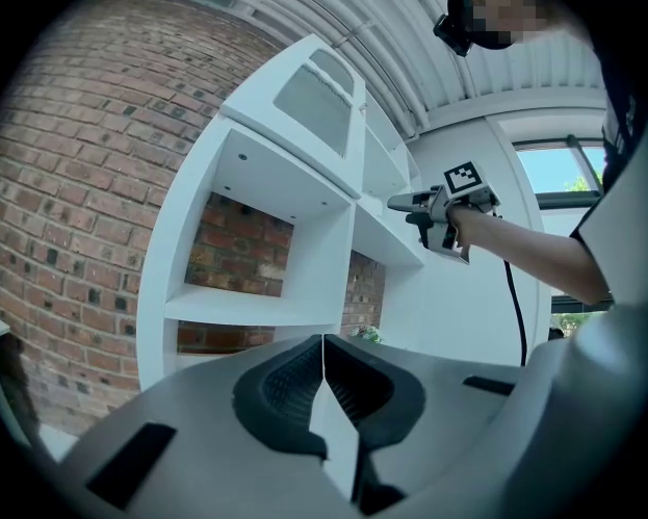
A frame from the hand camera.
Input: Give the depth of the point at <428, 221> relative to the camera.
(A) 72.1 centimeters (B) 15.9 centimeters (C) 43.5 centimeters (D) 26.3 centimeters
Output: (D) 26.3 centimeters
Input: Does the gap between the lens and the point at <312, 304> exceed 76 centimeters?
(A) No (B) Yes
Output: (A) No
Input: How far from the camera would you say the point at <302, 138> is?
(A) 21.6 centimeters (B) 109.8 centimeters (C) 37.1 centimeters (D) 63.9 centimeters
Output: (A) 21.6 centimeters
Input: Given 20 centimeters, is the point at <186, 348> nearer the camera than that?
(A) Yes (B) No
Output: (B) No
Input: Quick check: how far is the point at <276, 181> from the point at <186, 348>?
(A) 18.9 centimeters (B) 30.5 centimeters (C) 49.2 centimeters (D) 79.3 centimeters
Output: (C) 49.2 centimeters
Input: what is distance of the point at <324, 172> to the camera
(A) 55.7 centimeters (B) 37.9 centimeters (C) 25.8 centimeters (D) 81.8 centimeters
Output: (C) 25.8 centimeters
